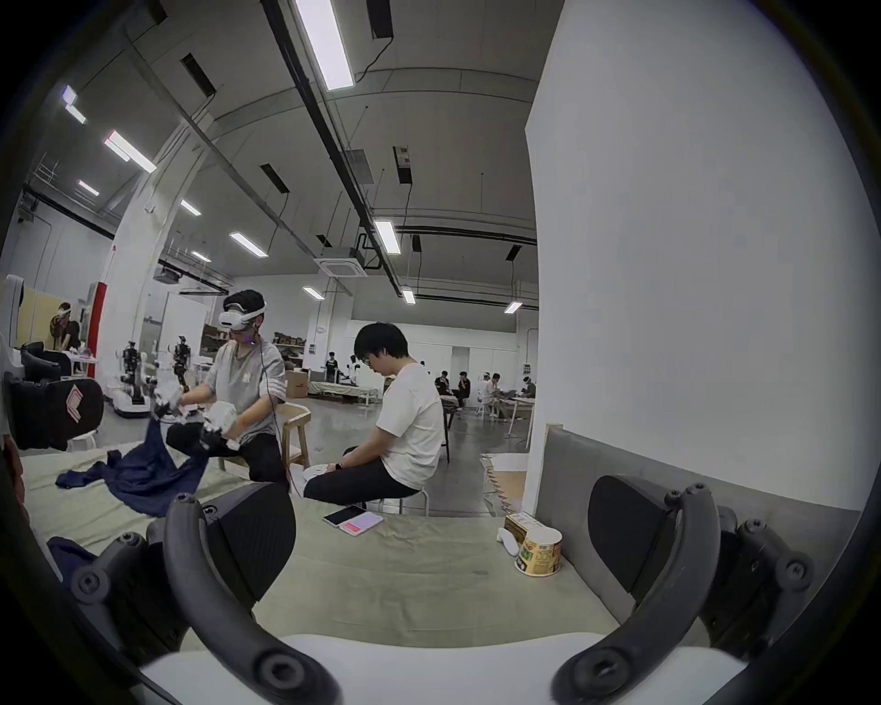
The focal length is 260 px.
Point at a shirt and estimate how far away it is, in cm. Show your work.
Location: (411, 415)
Edges: (397, 481), (424, 369)
Span in pixels = √((424 - 397)² + (481 - 369)²) = 115 px
Physical span ≈ 49.6 cm
Distance from the camera = focal length · physical span / span in pixels = 260 · 49.6 / 115 = 112.1 cm
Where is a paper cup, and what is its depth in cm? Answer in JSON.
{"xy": [537, 559], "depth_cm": 51.8}
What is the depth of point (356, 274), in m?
5.89
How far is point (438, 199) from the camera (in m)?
5.70
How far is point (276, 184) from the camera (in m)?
4.80
